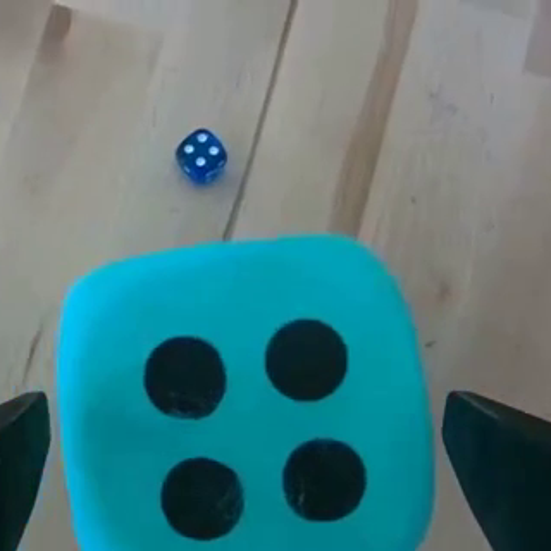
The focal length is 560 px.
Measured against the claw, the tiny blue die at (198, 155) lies left.
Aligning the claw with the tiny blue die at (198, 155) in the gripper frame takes 1.1cm to the left and 4.2cm up.
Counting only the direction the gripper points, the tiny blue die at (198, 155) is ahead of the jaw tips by 9.8cm.
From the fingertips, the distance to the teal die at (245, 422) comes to 0.2cm.
